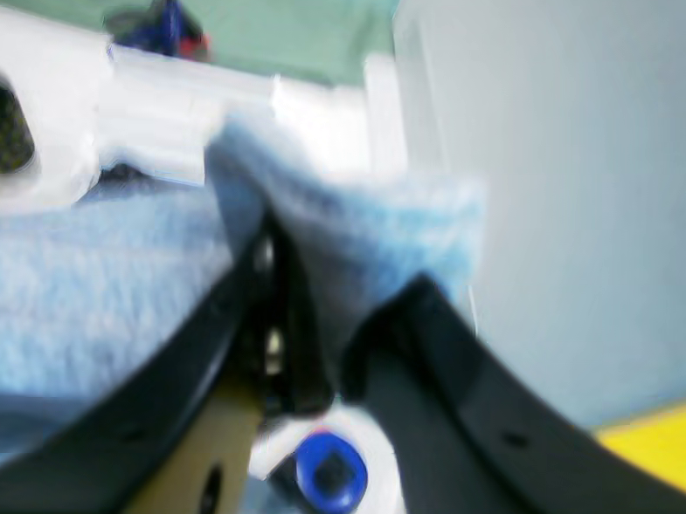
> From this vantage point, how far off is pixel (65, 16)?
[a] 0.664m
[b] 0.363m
[a]
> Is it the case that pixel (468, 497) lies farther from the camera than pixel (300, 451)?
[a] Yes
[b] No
[b]
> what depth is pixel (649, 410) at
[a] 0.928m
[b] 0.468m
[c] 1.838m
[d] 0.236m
[d]
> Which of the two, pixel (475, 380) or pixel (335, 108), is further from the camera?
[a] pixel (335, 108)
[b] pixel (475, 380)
[a]
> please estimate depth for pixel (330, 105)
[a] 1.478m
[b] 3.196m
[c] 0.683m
[c]
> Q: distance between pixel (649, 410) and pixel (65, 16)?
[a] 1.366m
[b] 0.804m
[b]
